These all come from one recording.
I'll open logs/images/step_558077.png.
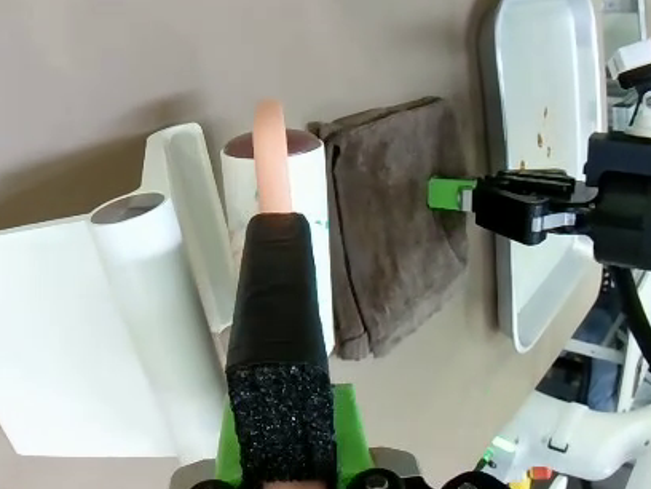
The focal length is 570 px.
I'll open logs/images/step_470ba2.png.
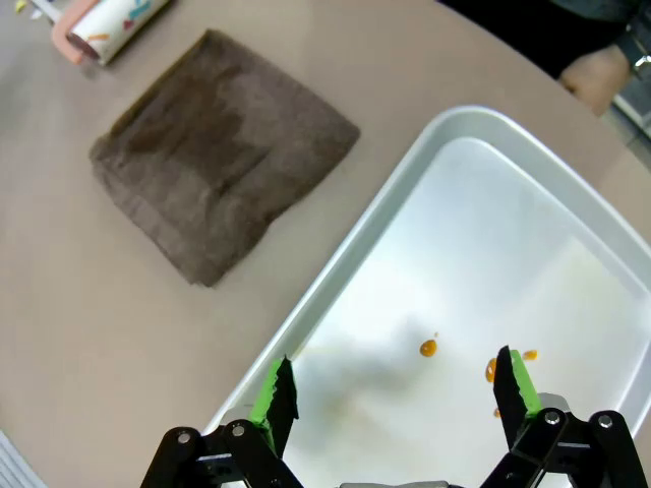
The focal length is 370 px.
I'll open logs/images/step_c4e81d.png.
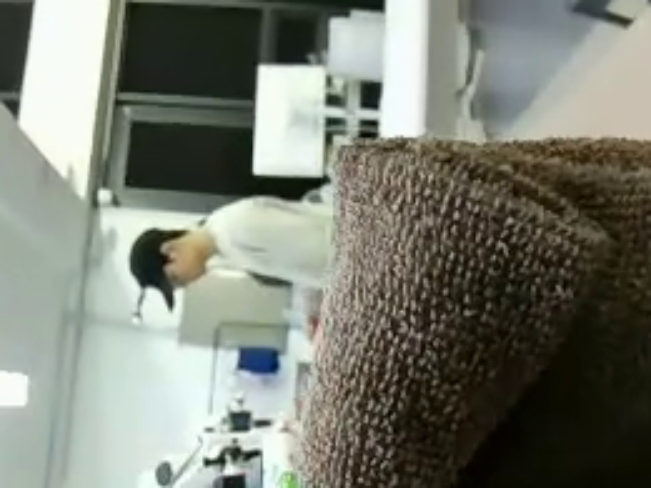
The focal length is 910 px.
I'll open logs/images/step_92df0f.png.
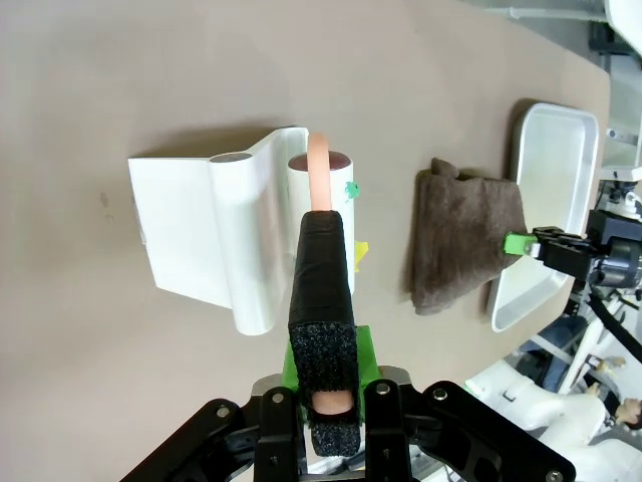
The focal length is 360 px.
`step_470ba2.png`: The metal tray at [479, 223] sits 25 centimeters from the camera.
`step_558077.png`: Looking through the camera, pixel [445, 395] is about 52 centimeters away.
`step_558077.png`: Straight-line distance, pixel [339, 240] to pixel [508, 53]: 29 centimeters.
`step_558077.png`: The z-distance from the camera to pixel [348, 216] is 36 centimeters.
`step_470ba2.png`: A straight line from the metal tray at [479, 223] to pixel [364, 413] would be 16 centimeters long.
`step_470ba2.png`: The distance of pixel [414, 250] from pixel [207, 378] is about 17 centimeters.
